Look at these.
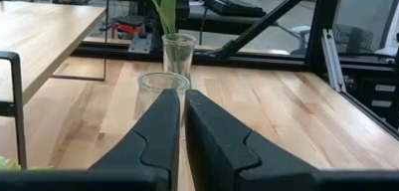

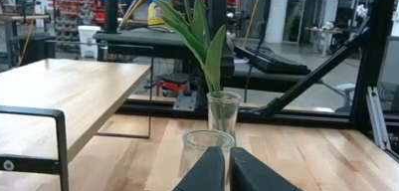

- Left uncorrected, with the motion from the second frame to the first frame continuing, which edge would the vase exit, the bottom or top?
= top
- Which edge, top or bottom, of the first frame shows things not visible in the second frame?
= bottom
